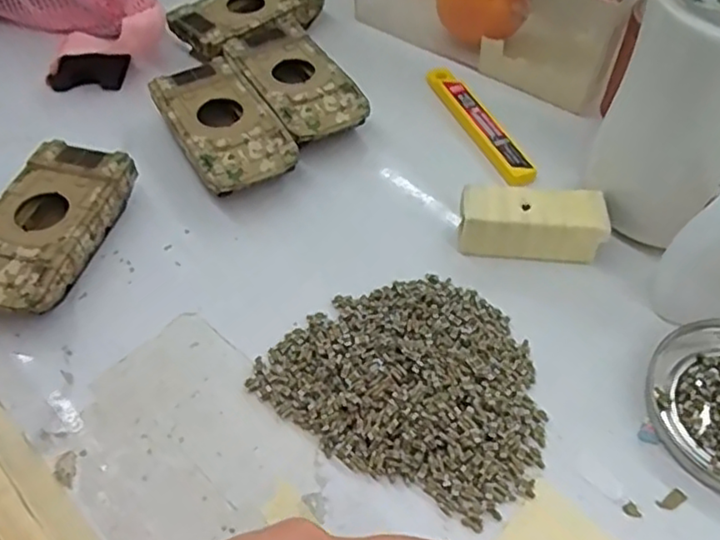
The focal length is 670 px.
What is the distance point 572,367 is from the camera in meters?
0.288

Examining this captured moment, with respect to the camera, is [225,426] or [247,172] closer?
[225,426]

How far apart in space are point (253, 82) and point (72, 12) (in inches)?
6.30

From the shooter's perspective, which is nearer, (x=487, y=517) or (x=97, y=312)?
(x=487, y=517)

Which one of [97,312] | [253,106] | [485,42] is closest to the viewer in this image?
[97,312]

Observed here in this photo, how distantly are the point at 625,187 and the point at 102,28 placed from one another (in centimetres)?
34.2

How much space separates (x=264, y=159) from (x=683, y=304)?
0.209m

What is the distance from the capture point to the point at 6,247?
0.986ft

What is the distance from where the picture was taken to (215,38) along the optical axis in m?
0.403

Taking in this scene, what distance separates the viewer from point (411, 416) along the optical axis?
26.3 centimetres

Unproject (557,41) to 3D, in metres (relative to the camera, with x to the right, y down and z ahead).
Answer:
(0.111, -0.129, 0.375)

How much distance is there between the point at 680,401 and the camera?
10.82 inches

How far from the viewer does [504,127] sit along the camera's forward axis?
0.373 m

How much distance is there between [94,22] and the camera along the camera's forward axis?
1.442ft

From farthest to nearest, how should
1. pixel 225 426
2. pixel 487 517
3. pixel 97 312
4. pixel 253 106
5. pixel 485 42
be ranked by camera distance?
pixel 485 42, pixel 253 106, pixel 97 312, pixel 225 426, pixel 487 517

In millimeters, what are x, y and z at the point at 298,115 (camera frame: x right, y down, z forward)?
(-33, -84, 361)

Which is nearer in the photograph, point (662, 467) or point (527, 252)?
point (662, 467)

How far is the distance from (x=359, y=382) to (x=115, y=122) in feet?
0.778

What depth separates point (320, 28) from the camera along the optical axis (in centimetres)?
45.3

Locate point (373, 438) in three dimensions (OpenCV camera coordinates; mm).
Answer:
(5, 66, 259)

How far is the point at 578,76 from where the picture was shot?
37.9 cm

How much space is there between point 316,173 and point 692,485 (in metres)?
0.228

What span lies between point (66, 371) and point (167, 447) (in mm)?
61
